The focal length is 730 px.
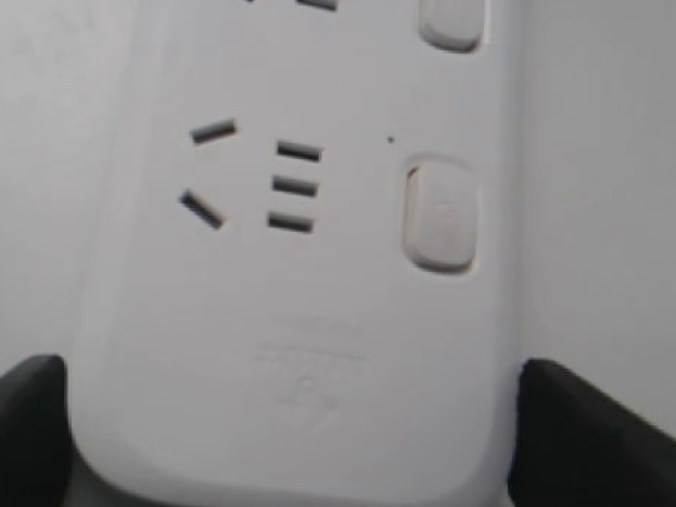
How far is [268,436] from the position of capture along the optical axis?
0.321 ft

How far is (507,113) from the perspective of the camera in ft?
0.418

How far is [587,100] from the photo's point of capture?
0.168 m

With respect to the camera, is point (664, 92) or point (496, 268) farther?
point (664, 92)

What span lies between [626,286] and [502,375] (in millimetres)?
59

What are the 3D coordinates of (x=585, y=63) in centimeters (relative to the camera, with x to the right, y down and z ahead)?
(5.6, -4.3, 17.1)

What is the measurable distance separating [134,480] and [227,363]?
1.9cm

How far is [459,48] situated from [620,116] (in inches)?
2.39

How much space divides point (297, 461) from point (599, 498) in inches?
1.51

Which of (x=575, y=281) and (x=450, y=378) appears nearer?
(x=450, y=378)

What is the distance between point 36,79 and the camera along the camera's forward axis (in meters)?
0.136

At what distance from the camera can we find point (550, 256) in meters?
0.154

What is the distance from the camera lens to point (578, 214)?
0.159 meters

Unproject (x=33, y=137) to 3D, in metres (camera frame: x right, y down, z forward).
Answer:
(-0.057, -0.022, 0.133)

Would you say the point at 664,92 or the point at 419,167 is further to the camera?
the point at 664,92

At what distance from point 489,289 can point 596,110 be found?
73 mm

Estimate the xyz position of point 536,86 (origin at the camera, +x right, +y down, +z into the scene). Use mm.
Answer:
(44, -37, 165)

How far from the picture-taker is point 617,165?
0.165 metres

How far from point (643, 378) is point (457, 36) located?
78 millimetres

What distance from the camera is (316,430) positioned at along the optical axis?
0.100 meters

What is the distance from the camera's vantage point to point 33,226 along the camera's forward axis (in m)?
0.129
